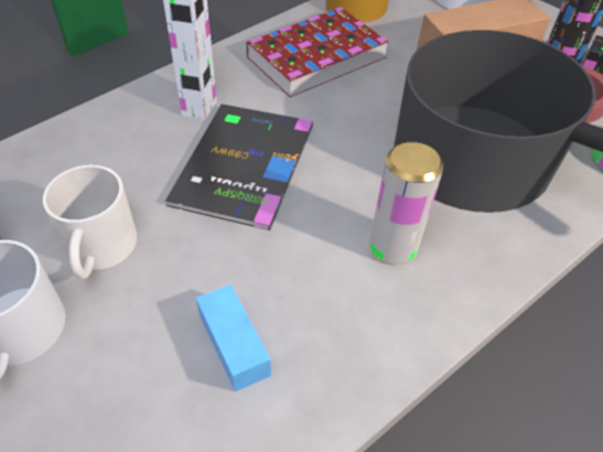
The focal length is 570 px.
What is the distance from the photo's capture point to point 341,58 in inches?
32.98

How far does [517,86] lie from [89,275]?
1.894 feet

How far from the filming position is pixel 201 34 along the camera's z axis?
2.305 ft

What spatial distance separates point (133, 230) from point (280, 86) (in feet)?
1.083

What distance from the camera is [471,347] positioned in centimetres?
57.4

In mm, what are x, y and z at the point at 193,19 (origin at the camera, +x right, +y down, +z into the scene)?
(-127, -242, 670)

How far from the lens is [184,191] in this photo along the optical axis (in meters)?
0.684

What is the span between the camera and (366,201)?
69.6 cm

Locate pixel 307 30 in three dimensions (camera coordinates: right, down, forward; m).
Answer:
(0.007, -0.298, 0.885)

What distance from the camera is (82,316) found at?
577 mm

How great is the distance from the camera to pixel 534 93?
753 mm

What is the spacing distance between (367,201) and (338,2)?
0.407 metres

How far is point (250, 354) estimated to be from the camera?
0.520 meters

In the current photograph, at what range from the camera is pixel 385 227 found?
23.44 inches

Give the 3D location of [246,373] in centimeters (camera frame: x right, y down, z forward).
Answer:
(-5.0, 13.3, 51.4)
